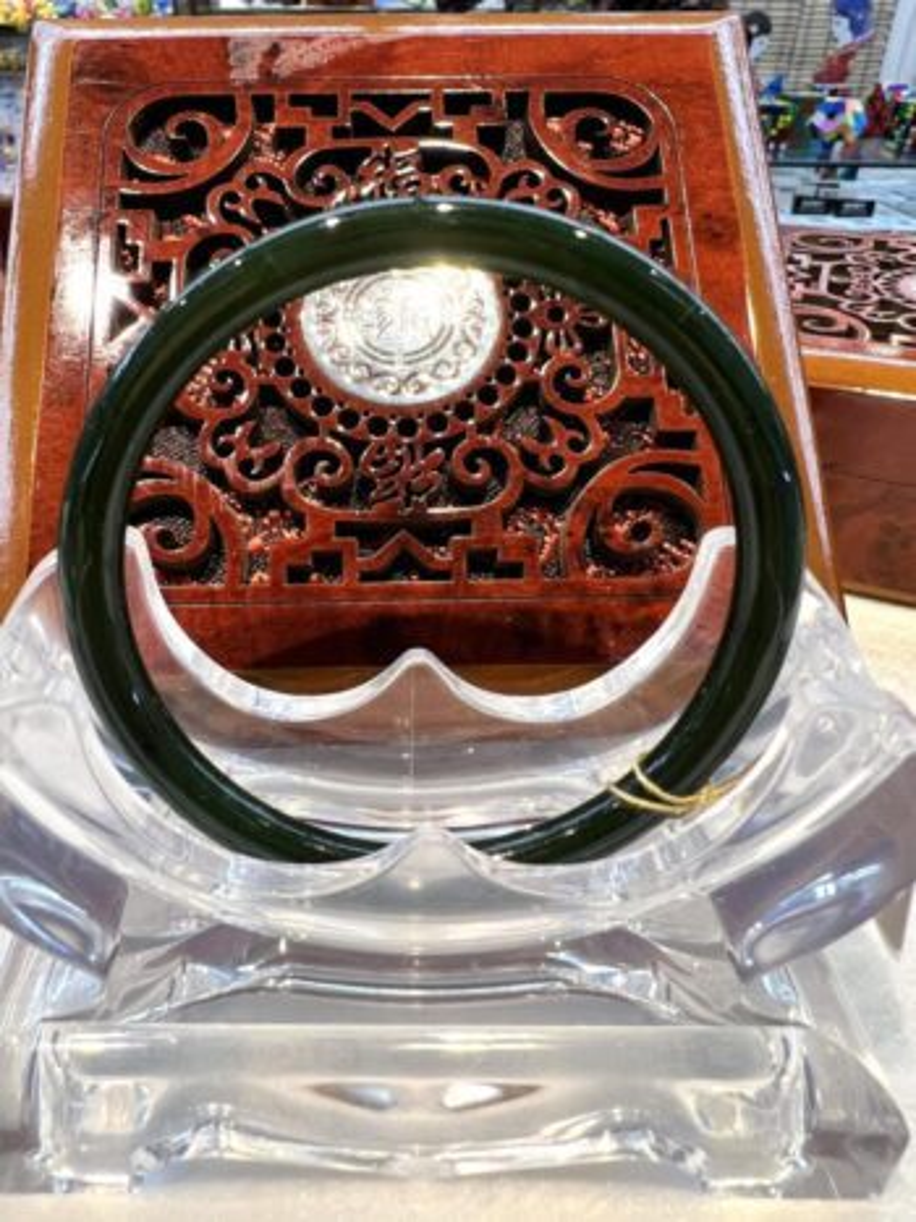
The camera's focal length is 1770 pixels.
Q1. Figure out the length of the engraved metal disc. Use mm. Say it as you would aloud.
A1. twenty-seven millimetres

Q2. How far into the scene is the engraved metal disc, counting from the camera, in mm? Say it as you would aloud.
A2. two hundred forty-six millimetres

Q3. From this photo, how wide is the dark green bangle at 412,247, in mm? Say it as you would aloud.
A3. seventy-five millimetres

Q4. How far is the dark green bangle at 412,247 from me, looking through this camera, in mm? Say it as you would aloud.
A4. one hundred seventy-seven millimetres

